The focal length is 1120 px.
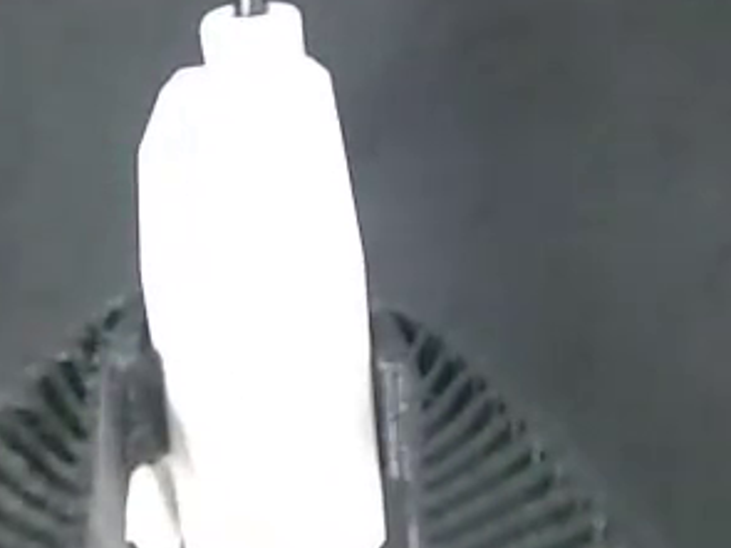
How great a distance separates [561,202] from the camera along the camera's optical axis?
19.6 cm

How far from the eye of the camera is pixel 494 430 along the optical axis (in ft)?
0.349

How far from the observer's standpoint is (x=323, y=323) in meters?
0.120

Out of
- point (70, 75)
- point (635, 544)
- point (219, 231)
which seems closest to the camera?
point (635, 544)

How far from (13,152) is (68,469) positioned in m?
0.095

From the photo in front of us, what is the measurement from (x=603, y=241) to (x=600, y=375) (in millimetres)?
25

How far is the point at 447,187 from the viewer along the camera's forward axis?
0.193 m

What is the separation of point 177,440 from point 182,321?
0.044 feet

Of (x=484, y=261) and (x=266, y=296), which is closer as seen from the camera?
(x=266, y=296)

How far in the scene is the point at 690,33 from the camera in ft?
0.627

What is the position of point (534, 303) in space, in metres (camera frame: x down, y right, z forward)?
(0.005, 0.030, 0.200)

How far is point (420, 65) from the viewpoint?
0.614ft

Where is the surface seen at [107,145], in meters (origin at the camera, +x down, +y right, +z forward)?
(-0.021, -0.042, 0.183)

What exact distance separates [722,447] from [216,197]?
0.427 feet

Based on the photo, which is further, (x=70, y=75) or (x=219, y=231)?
(x=70, y=75)

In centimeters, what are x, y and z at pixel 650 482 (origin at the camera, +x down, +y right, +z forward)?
(3.8, 5.2, 21.2)

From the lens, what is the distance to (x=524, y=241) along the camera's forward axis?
197 millimetres

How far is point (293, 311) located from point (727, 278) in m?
0.111

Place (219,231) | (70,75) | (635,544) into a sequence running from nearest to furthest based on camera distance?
1. (635,544)
2. (219,231)
3. (70,75)

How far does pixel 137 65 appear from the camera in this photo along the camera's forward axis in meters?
0.180

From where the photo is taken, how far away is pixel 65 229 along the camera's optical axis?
185 millimetres

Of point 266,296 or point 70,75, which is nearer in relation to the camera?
point 266,296
